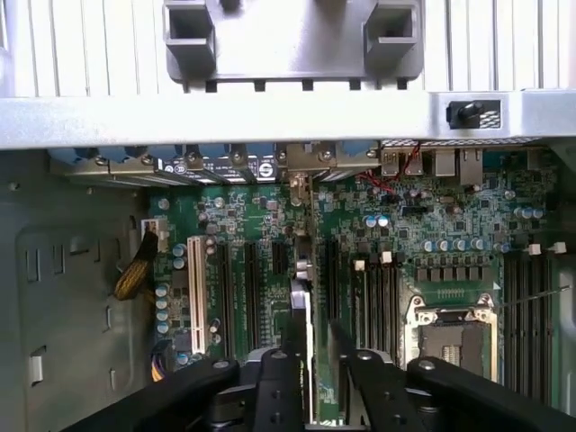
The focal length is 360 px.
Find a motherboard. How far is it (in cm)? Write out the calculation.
Location: (425, 263)
Edges: (156, 311), (549, 275)
Size in the image = √((549 − 156)² + (311 − 275)²) = 395 px
True size ≈ 30.9 cm
Distance = focal length × true size / size in the image = 360 × 30.9 / 395 = 28.2 cm
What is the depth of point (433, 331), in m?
0.277
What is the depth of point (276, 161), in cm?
16.3
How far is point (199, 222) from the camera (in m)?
0.269
